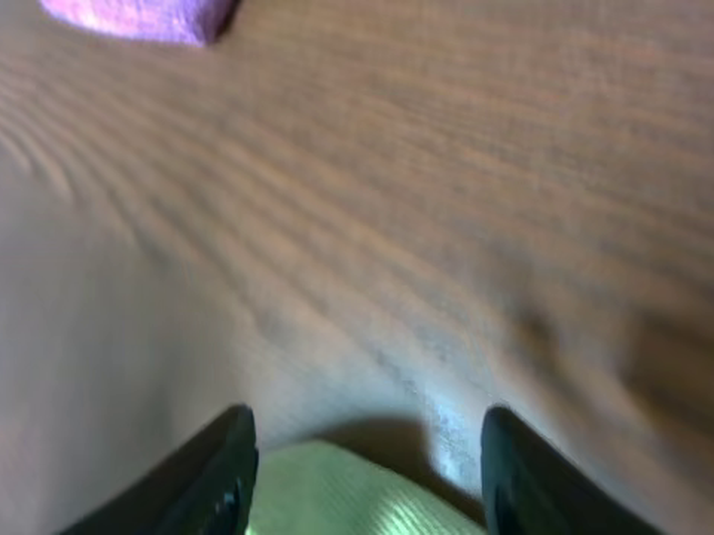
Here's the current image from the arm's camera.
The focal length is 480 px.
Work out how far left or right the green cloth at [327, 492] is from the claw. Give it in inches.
left 0.4

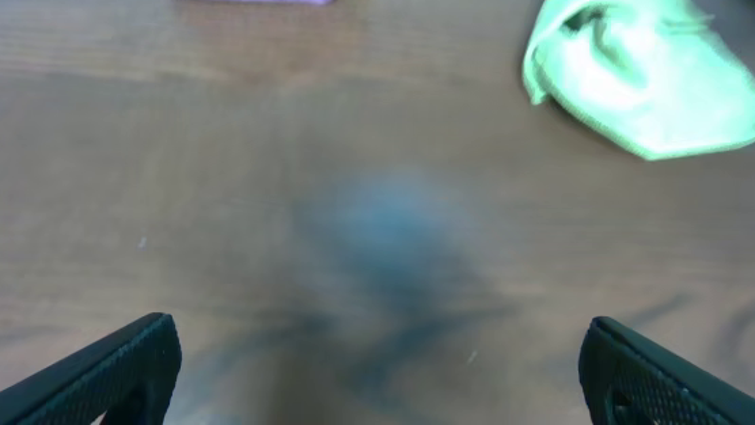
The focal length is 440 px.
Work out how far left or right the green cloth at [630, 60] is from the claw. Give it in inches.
right 7.4

